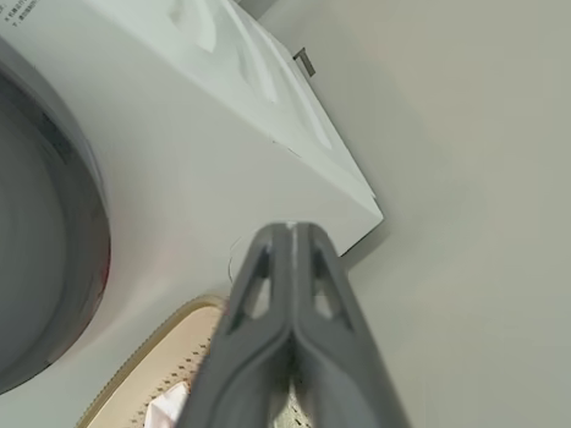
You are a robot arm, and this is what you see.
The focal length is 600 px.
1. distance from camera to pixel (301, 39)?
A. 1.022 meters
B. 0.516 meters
A. 1.022 meters
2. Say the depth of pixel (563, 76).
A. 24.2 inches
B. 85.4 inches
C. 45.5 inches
A. 24.2 inches
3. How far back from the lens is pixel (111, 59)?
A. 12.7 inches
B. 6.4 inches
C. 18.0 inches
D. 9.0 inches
C. 18.0 inches
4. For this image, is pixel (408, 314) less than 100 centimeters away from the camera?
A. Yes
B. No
A. Yes
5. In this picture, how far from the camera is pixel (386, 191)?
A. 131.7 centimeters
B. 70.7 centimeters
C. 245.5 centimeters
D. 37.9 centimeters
B. 70.7 centimeters
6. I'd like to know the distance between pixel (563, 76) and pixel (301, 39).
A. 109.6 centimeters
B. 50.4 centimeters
B. 50.4 centimeters
